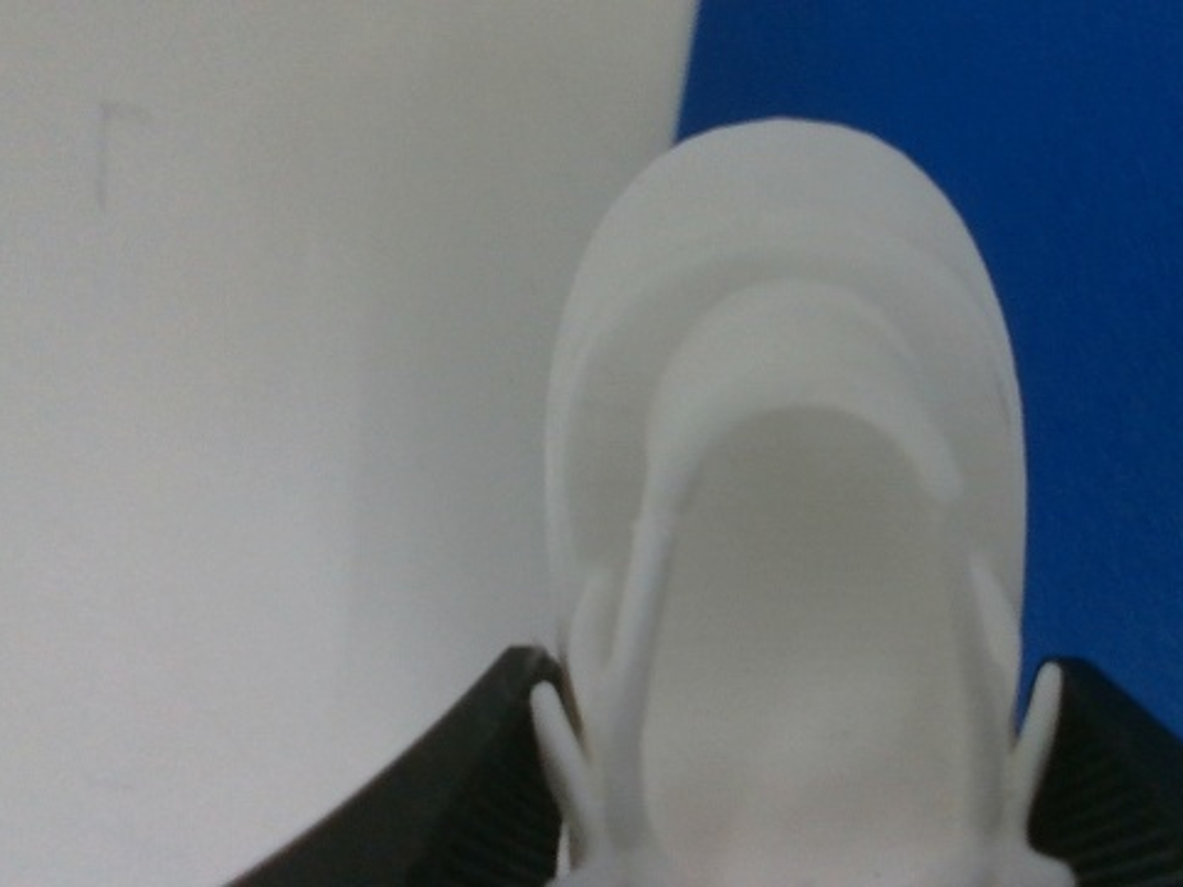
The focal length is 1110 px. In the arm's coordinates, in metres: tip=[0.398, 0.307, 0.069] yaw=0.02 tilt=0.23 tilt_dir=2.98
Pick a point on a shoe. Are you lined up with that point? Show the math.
Shoe: at (789, 565)
Spot straight below the gripper: (799, 708)
Offset right in the image: about -0.003 m
Offset up in the image: about 0.014 m
Image right, in the arm's axes = (cos(yaw), sin(yaw)) = (cos(0.02), sin(0.02)) = (1.000, 0.020)
Image up, in the arm's axes = (-sin(yaw), cos(yaw)) = (-0.020, 1.000)
Move = offset right * image right + offset up * image up = -0.003 * (1.000, 0.020) + 0.014 * (-0.020, 1.000) = (-0.003, 0.014) m
Goal = tip + move = (0.398, 0.307) + (-0.003, 0.014) = (0.395, 0.321) m
Length of the move = sqrt((-0.003)^2 + 0.014^2) = 0.014 m
Lined up (within 0.02 m)? 0.014 < 0.02, so yes
